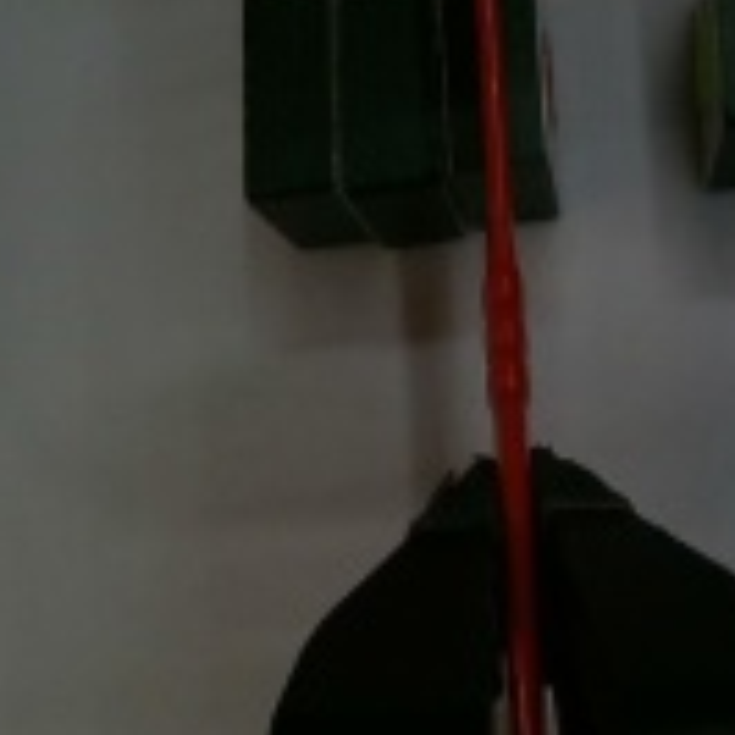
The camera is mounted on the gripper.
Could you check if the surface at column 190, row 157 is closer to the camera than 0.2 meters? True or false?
false
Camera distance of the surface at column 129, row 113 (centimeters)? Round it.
25 centimeters
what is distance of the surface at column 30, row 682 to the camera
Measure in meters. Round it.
0.24 meters
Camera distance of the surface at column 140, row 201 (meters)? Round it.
0.25 meters
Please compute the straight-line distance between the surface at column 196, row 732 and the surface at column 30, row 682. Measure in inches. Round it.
2 inches
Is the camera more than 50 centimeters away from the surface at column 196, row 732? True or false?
false
